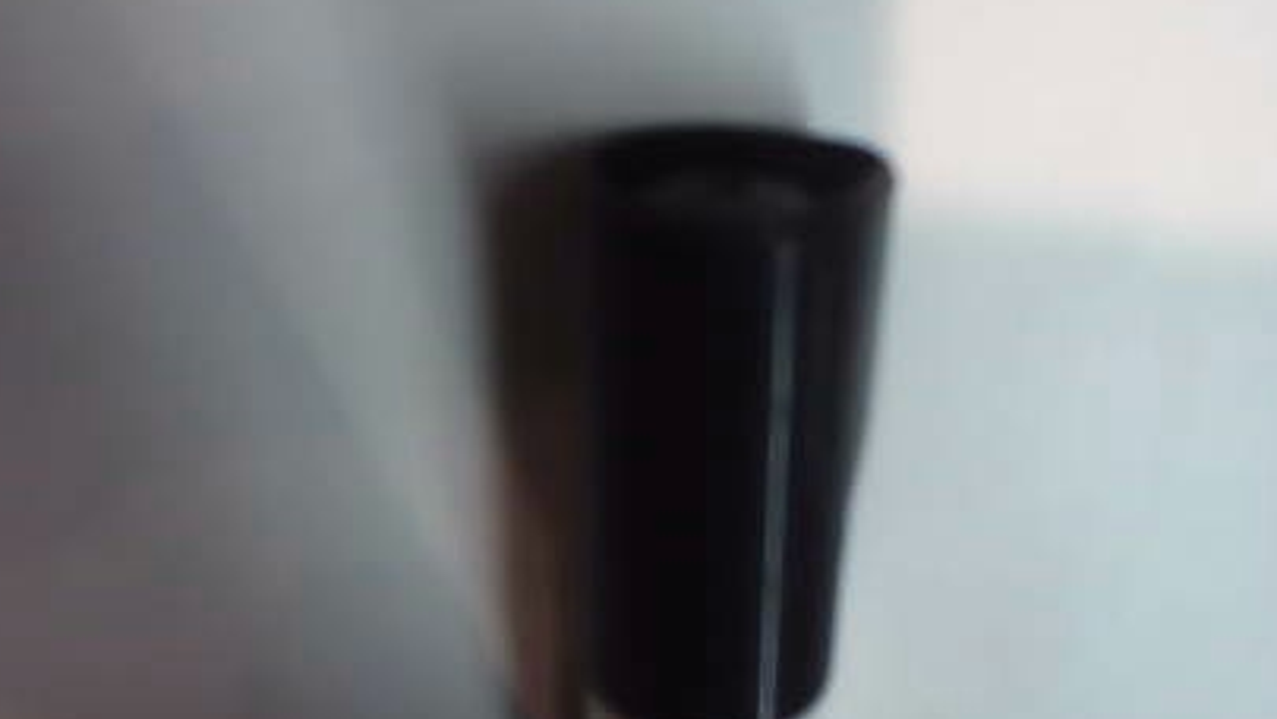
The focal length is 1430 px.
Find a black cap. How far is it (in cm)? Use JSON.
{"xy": [733, 234], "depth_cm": 6.7}
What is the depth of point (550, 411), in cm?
8.5
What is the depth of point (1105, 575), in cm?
10.2
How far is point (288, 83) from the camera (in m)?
0.072
